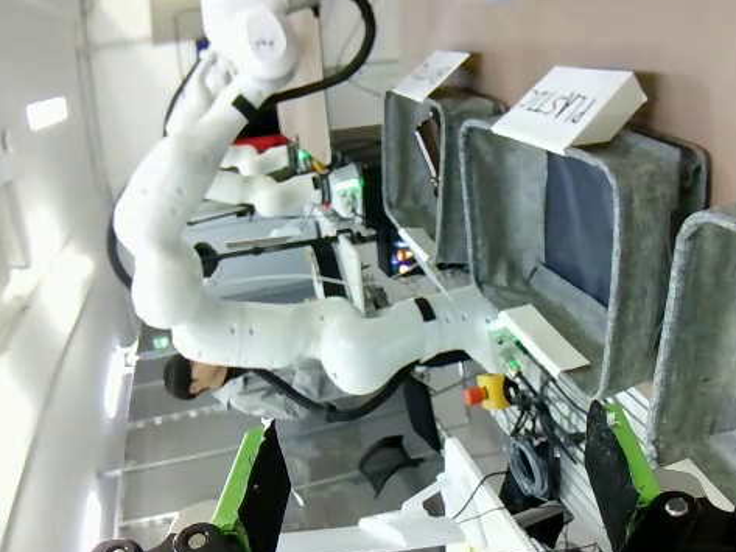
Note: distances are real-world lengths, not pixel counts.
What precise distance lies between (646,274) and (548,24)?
12.76 inches

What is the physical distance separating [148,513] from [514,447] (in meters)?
3.214

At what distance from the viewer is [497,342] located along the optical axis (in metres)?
1.016

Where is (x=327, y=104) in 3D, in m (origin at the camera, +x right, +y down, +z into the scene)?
(-0.145, -0.590, 1.895)

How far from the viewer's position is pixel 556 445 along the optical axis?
0.975 meters

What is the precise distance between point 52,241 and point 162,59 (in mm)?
2515

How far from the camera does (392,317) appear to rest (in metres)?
0.965

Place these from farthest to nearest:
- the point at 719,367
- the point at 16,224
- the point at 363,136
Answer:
the point at 16,224
the point at 363,136
the point at 719,367

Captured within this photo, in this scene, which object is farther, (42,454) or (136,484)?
(136,484)

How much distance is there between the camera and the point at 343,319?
36.93 inches

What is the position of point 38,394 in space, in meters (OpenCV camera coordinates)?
(-1.879, 0.644, 2.785)

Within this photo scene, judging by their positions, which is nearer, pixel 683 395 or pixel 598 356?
pixel 683 395

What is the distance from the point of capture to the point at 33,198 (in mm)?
3364

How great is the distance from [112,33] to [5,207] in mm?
2975

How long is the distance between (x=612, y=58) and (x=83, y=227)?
15.558ft

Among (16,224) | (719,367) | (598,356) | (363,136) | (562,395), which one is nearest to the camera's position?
(719,367)

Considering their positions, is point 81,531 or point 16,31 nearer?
point 81,531

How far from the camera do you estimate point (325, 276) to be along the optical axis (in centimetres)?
254.0

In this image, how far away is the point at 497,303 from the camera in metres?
0.656

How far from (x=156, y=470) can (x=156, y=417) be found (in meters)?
0.629

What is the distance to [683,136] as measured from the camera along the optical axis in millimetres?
416

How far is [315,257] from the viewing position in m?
2.597

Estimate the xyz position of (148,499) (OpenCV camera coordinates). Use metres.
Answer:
(-1.553, 1.536, 3.537)
